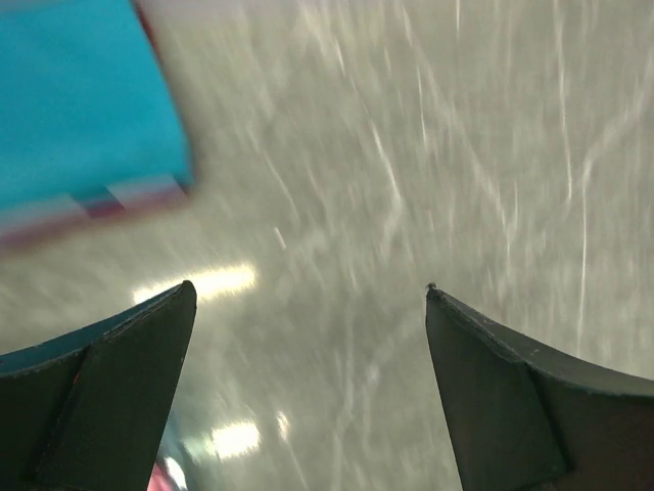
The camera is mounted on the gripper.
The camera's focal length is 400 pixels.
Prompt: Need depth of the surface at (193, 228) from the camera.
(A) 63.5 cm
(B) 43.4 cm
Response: (B)

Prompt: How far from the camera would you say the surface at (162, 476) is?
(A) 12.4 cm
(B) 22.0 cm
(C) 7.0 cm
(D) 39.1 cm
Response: (D)

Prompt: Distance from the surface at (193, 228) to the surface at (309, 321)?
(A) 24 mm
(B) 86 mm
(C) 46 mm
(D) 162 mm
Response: (D)

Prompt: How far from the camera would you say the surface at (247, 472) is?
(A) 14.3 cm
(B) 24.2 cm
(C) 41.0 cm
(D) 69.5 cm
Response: (C)

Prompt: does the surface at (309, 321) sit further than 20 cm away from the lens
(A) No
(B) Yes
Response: (B)

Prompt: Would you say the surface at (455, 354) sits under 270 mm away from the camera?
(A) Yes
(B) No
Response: (A)

